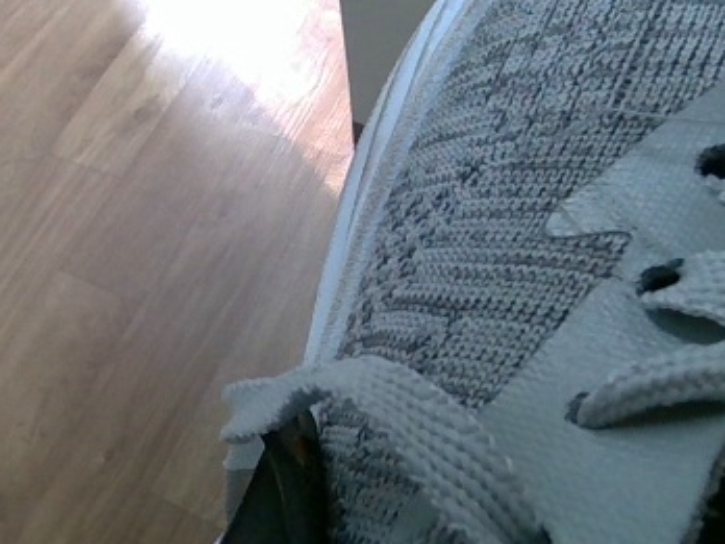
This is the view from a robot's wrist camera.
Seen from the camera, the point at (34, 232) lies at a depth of 88.8 cm.
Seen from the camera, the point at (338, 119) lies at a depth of 91.9 cm.
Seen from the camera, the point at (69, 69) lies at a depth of 99.2 cm.
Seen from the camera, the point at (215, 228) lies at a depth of 86.9 cm.
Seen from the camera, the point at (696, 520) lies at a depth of 6.7 cm.
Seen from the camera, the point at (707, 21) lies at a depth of 10.1 cm.
